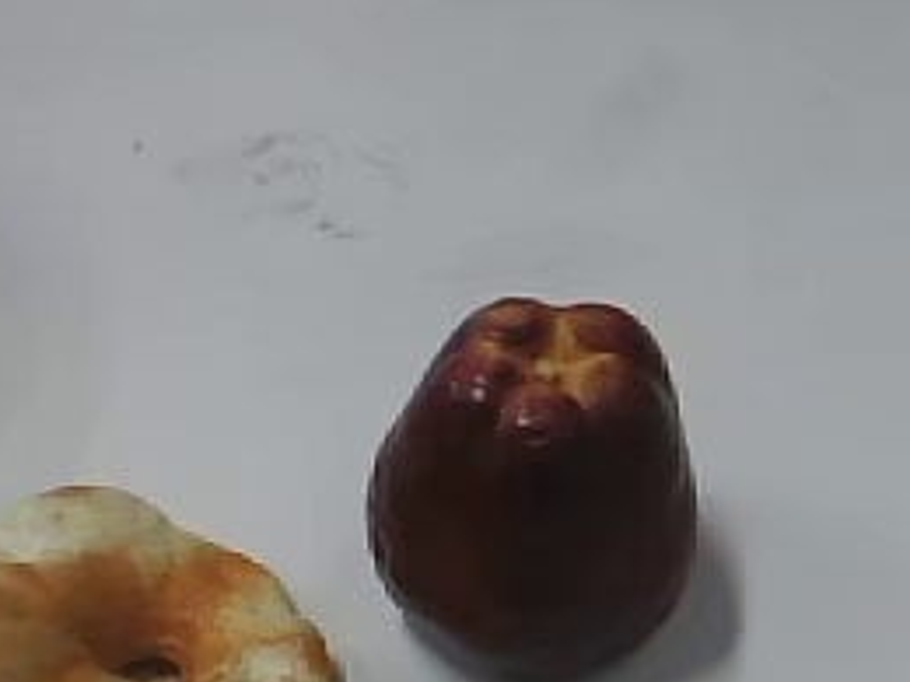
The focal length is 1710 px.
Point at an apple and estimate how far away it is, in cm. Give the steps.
Location: (530, 480)
Opposite edges: (532, 299), (532, 680)
Span in the image = 680 - 299 = 381 px
True span ≈ 8.1 cm
Depth = focal length * true span / span in the image = 1710 * 8.1 / 381 = 36.4 cm
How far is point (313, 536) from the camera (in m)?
0.41
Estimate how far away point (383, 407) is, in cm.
43.1
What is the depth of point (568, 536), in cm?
34.4
